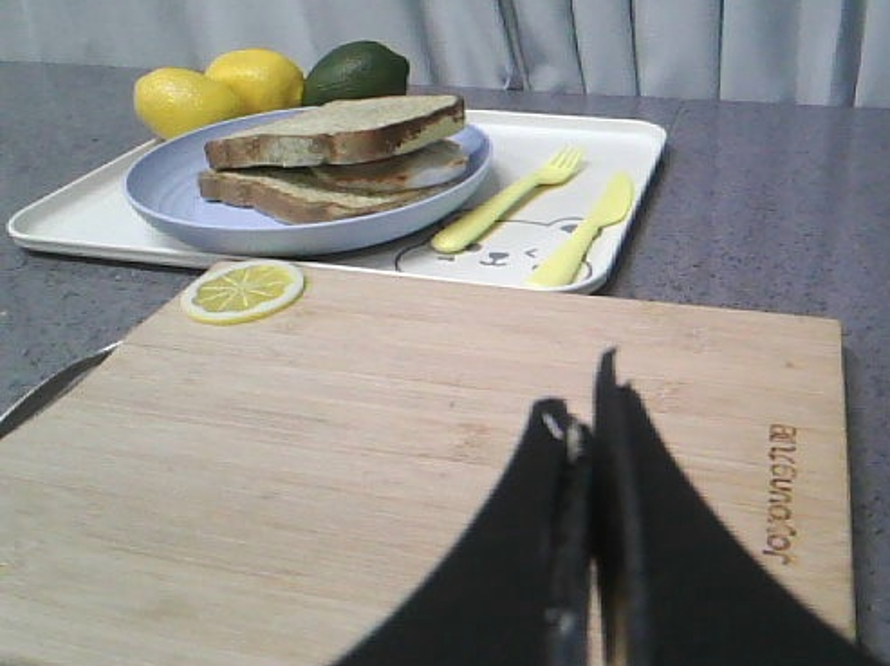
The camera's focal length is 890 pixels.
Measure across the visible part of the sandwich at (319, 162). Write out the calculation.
True size ~ 16.4 cm
Endpoints: (201, 174), (461, 148)
Apparent size = sqrt((461 - 201)**2 + (174 - 148)**2) = 261 px
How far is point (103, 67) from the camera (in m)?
0.902
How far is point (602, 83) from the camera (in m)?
0.787
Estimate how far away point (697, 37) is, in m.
0.746
